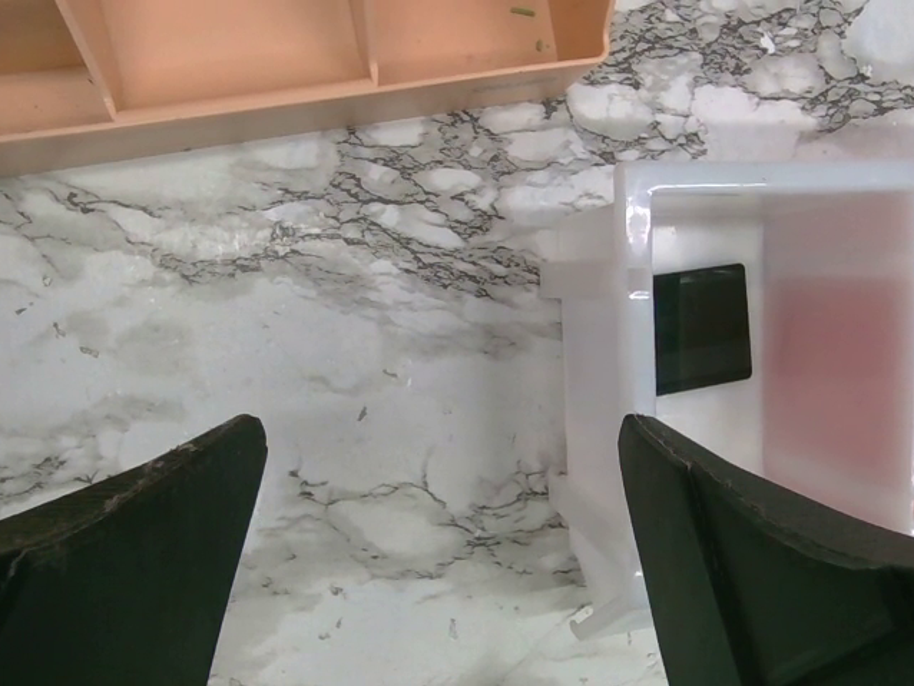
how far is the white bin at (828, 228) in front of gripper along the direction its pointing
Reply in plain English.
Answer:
The forward offset of the white bin from the gripper's fingertips along the gripper's pointing direction is 11.5 centimetres.
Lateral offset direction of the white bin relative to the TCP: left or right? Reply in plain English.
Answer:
To reach the white bin, the hand has to go right.
